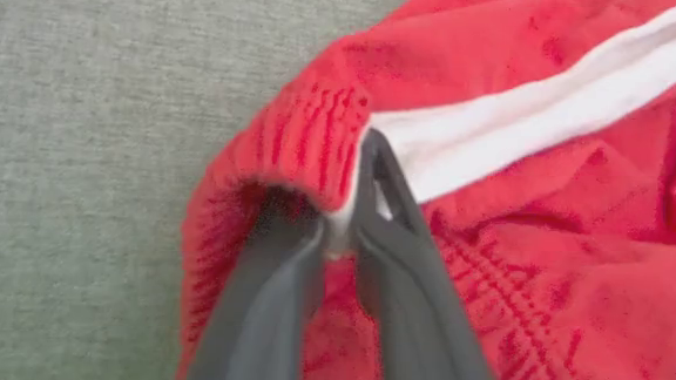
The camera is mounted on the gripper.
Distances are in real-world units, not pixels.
1. Distance between the spot at pixel column 279, row 79 and the spot at pixel column 96, row 74 please
Approx. 1.7 inches.
2. Distance between the spot at pixel column 175, row 183 and the spot at pixel column 202, row 1 please
Approx. 2.0 inches.
3. Distance between the spot at pixel column 14, row 263 and the spot at pixel column 445, row 33 please
Approx. 4.1 inches.
4. Give me the depth of the spot at pixel column 96, row 74.
Approx. 4.8 inches.
5. Would you say the spot at pixel column 445, row 33 lies more than 2 inches from where the camera is?
Yes.
6. For this image, is the spot at pixel column 56, row 312 less than 2 inches away from the camera?
No.
7. Which has the larger depth value, the spot at pixel column 202, row 1 or the spot at pixel column 14, row 263?
The spot at pixel column 202, row 1.
